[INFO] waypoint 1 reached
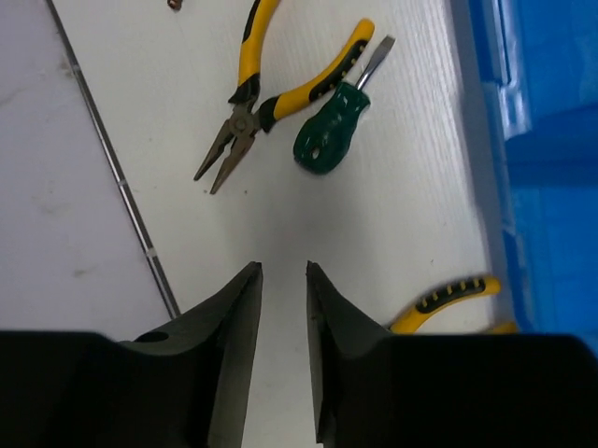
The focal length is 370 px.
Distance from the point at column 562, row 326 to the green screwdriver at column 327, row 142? 8.2 inches
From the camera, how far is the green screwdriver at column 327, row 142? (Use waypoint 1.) 9.1 inches
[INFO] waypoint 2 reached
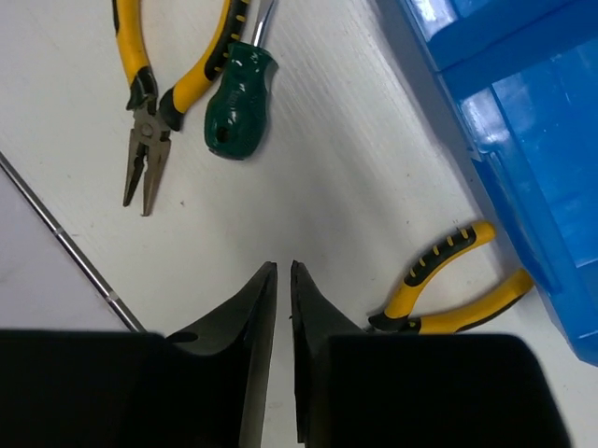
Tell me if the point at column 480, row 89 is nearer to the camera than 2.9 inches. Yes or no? no
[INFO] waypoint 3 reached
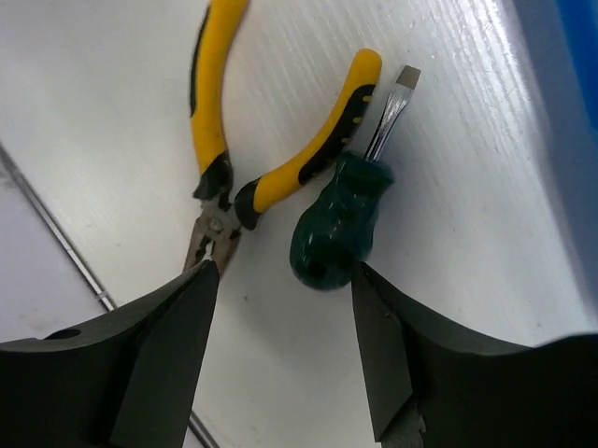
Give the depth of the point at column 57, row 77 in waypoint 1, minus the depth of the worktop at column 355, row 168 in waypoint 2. 2.8 inches
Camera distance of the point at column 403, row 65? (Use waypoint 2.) 7.6 inches
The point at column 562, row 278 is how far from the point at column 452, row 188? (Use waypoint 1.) 3.8 inches
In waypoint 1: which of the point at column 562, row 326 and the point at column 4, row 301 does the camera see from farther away the point at column 4, row 301
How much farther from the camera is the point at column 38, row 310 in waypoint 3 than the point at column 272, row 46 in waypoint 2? 2.9 inches
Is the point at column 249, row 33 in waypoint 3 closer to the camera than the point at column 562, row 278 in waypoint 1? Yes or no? yes
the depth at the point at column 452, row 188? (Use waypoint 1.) 9.8 inches
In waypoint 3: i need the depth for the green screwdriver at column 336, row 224 5.8 inches
